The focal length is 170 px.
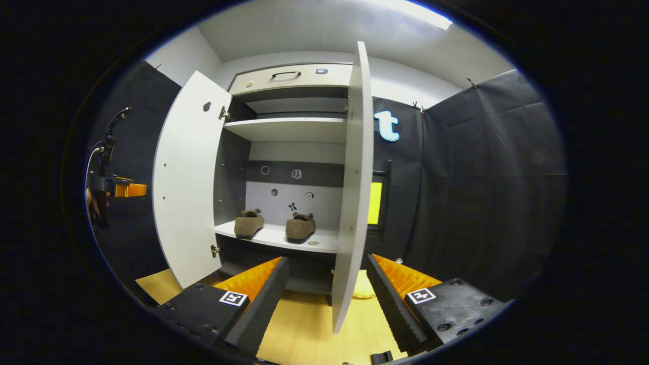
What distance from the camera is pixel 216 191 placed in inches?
20.18

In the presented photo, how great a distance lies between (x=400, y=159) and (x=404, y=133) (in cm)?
24.7

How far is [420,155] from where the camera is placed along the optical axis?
3.495 ft

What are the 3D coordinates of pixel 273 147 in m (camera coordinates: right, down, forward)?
(-0.260, -0.224, 0.749)

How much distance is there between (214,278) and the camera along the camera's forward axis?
503mm

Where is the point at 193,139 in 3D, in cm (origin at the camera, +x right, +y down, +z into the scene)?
(-41.4, -16.9, 35.3)

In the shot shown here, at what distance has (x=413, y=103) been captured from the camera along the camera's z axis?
3.519ft

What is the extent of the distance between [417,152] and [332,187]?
809 mm

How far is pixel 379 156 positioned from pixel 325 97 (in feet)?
2.21

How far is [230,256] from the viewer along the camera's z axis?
57.1cm

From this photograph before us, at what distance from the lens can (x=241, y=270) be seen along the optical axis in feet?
1.63

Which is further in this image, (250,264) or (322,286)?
(250,264)

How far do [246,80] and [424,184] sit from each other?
129.7cm

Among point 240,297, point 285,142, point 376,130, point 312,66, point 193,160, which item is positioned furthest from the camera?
point 376,130

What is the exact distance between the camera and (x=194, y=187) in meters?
0.39

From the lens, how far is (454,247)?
2.056 feet

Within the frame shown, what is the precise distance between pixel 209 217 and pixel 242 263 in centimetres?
27.2

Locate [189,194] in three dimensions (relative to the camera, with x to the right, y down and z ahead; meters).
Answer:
(-0.421, 0.027, 0.362)

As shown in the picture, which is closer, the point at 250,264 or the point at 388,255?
the point at 250,264

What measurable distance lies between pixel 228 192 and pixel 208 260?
33.7cm

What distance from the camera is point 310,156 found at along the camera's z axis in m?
0.74

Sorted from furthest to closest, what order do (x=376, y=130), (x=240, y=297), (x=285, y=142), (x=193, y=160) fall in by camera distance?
1. (x=376, y=130)
2. (x=285, y=142)
3. (x=193, y=160)
4. (x=240, y=297)

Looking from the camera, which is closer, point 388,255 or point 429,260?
point 429,260
